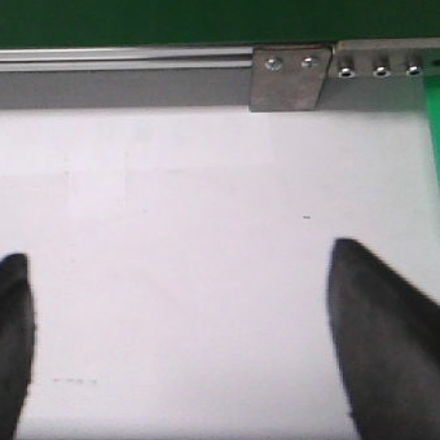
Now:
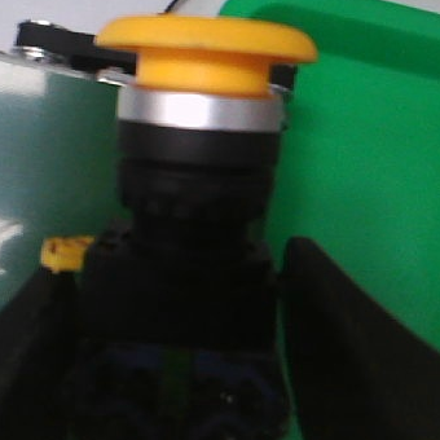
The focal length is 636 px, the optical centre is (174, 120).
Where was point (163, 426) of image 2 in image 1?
moved
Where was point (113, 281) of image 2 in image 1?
on the gripper
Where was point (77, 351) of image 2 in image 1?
on the gripper
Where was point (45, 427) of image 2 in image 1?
on the gripper
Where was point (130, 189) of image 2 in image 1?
moved
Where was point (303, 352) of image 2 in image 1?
on the gripper
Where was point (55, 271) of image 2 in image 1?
on the gripper
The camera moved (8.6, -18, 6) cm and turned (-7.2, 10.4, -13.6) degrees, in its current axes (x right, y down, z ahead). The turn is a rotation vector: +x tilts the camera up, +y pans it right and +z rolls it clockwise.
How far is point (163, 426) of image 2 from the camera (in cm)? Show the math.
Match in image 1: it moved, so can't triangulate
Estimated depth ≈ 9.2 cm
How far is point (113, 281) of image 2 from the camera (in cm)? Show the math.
Match in image 1: it moves with the camera, so can't triangulate
Estimated depth ≈ 9.5 cm
